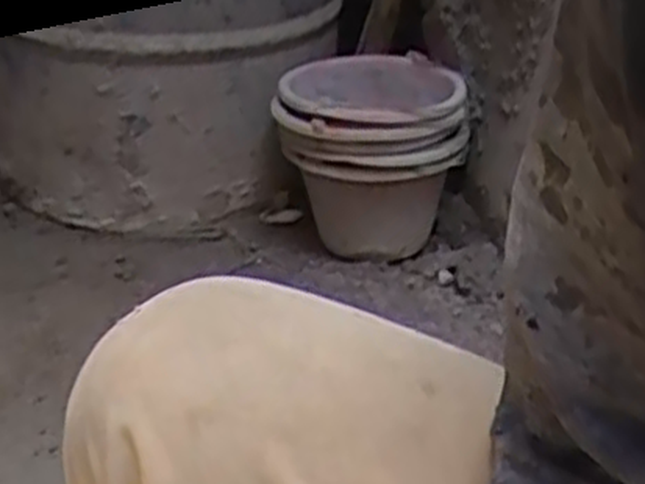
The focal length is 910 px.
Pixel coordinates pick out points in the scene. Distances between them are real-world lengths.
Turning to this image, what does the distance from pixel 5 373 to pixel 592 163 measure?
86.8 centimetres

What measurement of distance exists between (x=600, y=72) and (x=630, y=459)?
0.410 feet

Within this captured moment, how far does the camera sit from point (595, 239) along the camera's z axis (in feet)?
0.956

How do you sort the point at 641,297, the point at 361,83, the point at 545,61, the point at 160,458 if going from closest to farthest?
the point at 641,297, the point at 160,458, the point at 545,61, the point at 361,83

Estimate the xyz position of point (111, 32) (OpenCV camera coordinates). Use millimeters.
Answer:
(-251, -250, 1082)

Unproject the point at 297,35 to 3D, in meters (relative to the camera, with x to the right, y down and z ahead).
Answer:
(-0.034, -0.281, 1.237)

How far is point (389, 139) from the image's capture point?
1126mm

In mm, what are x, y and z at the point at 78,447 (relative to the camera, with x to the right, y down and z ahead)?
(-109, 92, 406)

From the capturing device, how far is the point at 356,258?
1243mm

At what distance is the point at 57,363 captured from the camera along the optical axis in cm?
105.6

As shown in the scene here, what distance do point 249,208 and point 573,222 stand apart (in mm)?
1063

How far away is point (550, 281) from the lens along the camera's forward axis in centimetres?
30.7

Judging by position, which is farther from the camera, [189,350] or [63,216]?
[63,216]

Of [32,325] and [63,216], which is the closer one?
[32,325]

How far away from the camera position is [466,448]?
37.6 centimetres

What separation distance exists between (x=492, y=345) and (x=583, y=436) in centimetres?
81.1

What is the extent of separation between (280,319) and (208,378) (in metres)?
0.041

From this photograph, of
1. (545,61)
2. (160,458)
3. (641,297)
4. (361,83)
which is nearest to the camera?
(641,297)

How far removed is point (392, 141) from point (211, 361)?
78.7cm

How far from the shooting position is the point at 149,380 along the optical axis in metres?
0.365

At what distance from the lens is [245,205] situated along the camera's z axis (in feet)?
4.391

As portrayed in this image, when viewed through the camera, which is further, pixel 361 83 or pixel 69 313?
pixel 361 83

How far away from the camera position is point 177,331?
378 millimetres
